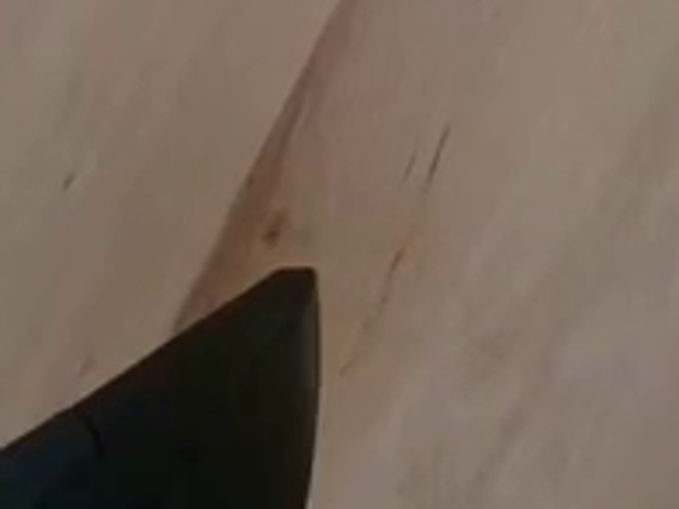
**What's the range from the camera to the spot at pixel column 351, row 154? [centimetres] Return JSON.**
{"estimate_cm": 22.2}

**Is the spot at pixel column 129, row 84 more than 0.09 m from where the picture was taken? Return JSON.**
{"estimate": true}

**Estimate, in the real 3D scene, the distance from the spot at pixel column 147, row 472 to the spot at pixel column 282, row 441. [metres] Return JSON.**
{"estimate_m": 0.025}

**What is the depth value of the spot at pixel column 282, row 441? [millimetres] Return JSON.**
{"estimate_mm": 92}

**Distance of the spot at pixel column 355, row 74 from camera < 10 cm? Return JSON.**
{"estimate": false}

